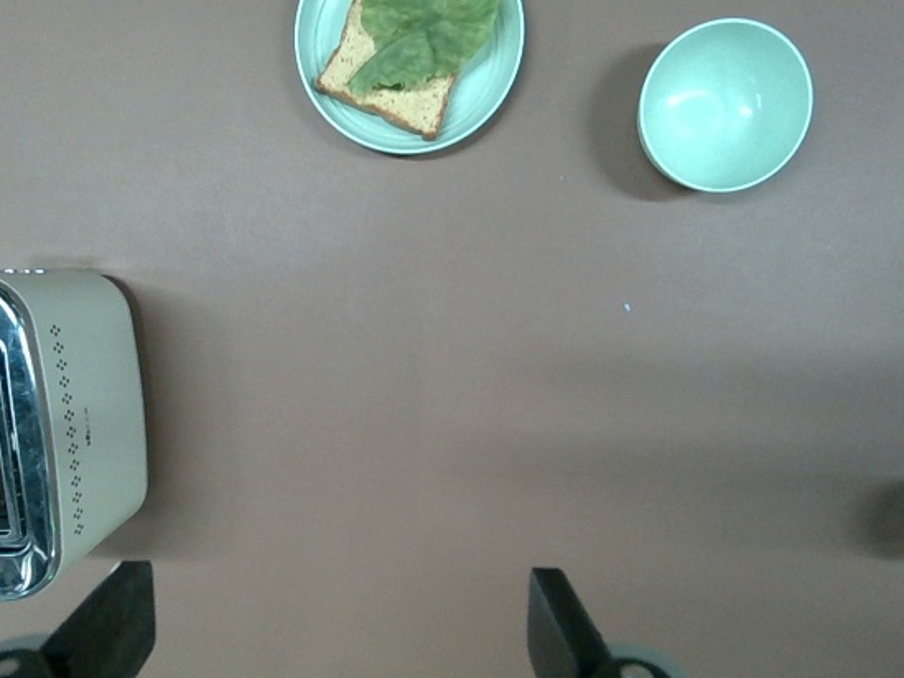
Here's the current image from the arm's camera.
the toaster at <9, 433> L/R of the gripper: left
the toaster at <9, 433> approach-axis distance ahead of gripper (inches): 12.0
